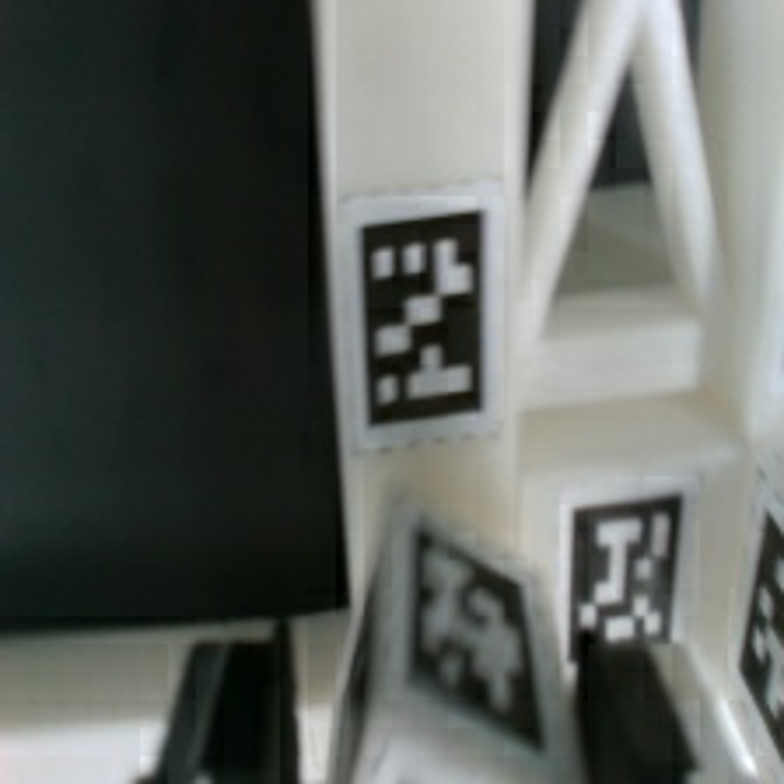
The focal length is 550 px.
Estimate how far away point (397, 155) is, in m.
0.082
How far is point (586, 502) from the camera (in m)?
0.097
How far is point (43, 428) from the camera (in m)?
0.200
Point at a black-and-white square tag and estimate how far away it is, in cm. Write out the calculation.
Position in the image: (624, 558)
Edge pixels: (573, 575), (674, 579)
Size in the image = √((674 − 573)² + (579 − 575)²) = 101 px
Actual size ≈ 1.8 cm
Distance = focal length × actual size ÷ size in the image = 550 × 1.8 ÷ 101 = 9.8 cm
